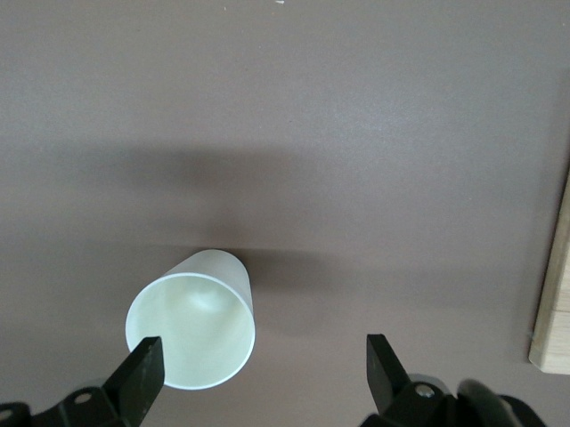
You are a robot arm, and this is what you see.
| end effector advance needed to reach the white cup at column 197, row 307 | 11.4 cm |
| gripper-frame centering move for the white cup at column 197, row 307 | 6.1 cm to the left / 2.9 cm down |
